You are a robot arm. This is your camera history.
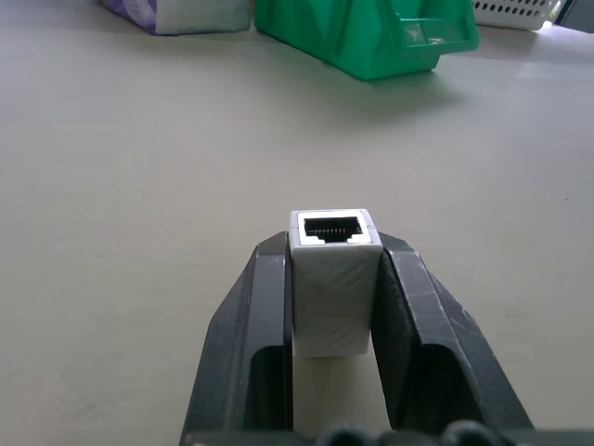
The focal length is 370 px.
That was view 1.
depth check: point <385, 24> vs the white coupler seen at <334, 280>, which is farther point <385, 24>
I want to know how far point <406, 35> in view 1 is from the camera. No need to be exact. 241 mm
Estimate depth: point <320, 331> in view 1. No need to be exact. 91 mm
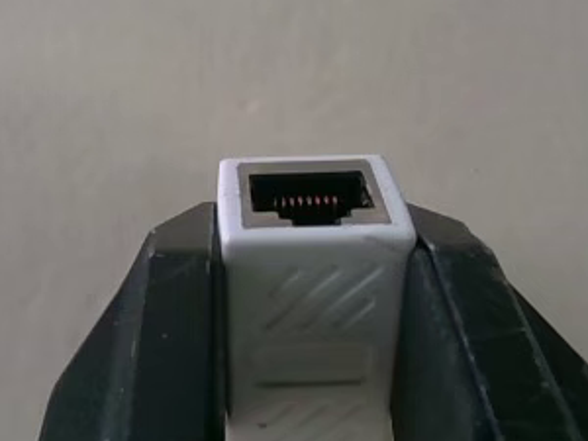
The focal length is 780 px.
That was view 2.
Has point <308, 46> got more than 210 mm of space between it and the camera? no
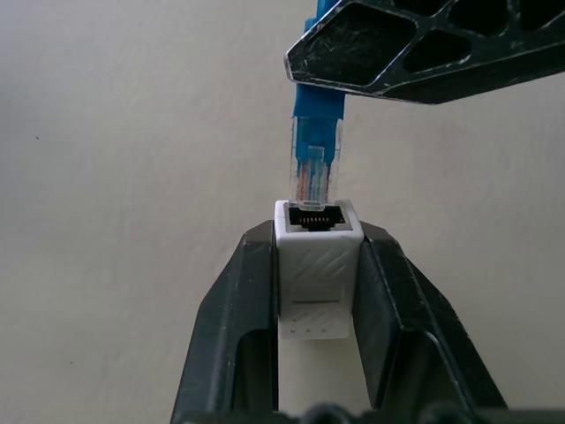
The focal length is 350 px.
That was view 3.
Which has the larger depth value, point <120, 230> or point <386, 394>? point <120, 230>
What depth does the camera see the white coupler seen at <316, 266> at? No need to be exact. 81 mm
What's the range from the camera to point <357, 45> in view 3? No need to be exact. 65 mm
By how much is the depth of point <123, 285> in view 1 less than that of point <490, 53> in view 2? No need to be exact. 26 mm
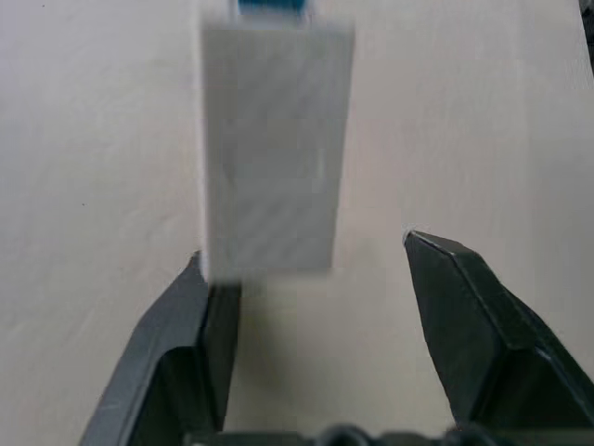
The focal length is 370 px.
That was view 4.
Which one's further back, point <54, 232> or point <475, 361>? point <54, 232>
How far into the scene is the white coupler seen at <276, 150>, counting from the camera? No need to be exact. 63 mm
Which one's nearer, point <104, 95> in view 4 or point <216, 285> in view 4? point <216, 285> in view 4
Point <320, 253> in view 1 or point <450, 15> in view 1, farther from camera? point <450, 15> in view 1
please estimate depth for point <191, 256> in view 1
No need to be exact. 118 mm
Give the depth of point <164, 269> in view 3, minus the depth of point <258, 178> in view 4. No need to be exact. 51 mm
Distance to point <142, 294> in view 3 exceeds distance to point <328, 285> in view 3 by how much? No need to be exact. 29 mm
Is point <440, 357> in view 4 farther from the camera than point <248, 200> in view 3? no
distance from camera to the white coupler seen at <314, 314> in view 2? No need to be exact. 83 mm
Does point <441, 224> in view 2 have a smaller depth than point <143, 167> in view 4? yes
